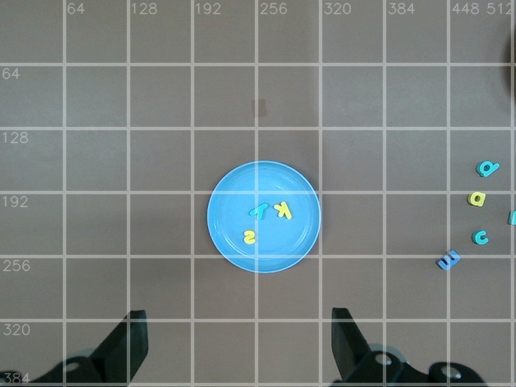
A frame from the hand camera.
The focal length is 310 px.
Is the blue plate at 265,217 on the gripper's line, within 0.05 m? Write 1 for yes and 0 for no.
1
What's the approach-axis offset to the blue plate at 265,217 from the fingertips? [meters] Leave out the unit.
0.398
